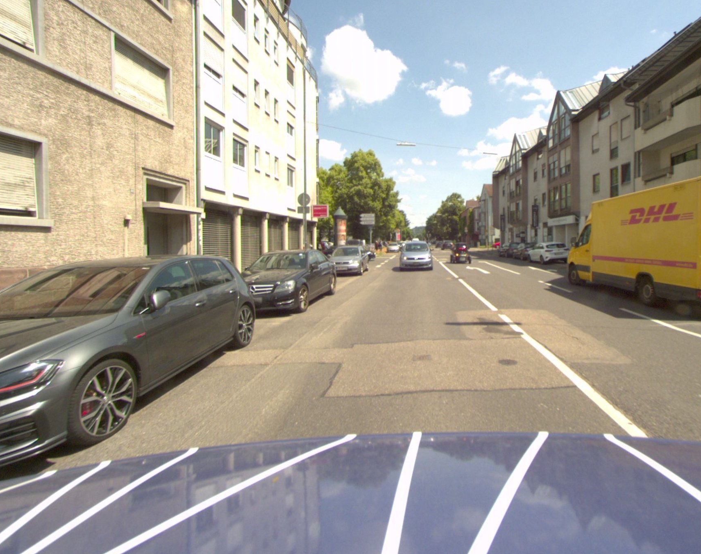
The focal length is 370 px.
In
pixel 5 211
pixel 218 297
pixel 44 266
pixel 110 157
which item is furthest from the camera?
pixel 110 157

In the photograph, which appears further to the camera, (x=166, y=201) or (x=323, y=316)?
(x=166, y=201)

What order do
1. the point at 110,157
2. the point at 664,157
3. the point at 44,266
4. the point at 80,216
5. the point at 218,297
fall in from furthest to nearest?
the point at 664,157, the point at 110,157, the point at 80,216, the point at 44,266, the point at 218,297

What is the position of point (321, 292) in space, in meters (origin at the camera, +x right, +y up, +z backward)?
(-0.65, -0.39, -10.24)

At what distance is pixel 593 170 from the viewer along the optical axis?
76.1 ft

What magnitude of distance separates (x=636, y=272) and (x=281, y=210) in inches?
600

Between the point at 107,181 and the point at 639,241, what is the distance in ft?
40.2

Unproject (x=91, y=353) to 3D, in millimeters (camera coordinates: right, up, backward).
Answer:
(-2004, -591, -3487)

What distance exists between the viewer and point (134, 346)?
3900 mm

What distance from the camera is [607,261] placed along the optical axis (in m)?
9.10

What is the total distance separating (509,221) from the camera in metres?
44.7

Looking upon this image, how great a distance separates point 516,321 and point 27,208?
30.7 feet

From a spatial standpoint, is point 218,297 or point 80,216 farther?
point 80,216

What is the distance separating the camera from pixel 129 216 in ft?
32.9

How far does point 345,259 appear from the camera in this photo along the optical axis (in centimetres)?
1789

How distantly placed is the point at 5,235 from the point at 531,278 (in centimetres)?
1540

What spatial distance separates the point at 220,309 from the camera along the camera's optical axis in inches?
213

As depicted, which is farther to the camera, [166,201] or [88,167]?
[166,201]

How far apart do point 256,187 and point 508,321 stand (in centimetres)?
1241

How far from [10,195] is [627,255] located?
12666 mm

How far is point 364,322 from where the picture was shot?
7987mm

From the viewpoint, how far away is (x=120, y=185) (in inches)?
383

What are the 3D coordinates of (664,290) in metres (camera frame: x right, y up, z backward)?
(6.53, -0.32, -6.72)
